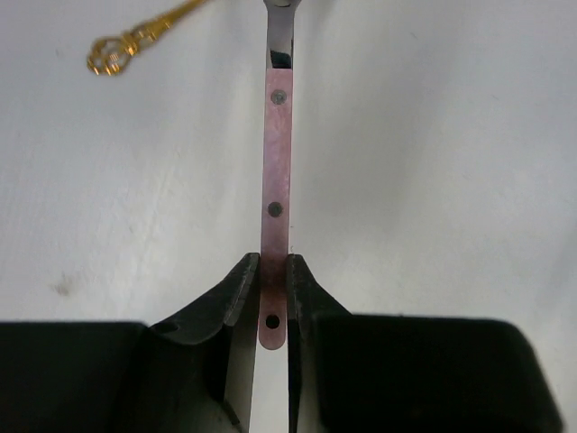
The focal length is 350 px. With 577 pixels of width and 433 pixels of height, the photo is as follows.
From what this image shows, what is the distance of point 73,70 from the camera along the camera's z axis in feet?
0.660

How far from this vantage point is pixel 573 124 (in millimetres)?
240

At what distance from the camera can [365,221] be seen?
237mm

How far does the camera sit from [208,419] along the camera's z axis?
65 mm

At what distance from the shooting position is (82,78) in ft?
0.664

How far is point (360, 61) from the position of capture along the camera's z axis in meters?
0.217

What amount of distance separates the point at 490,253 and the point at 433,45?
14.8cm

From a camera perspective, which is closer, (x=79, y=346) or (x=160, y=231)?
(x=79, y=346)

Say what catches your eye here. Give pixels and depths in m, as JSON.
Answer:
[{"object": "pink-handled silver spoon", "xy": [276, 171], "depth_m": 0.138}]

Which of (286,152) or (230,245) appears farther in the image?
(230,245)

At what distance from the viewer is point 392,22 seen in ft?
0.705

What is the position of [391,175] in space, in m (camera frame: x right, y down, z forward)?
(0.071, -0.031, 0.233)

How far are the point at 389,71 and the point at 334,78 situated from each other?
3.6 cm

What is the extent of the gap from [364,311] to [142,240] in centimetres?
15.8

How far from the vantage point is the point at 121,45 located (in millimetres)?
201

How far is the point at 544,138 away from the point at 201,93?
23.2cm

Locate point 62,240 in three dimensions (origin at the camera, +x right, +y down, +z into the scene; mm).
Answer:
(-139, 11, 218)
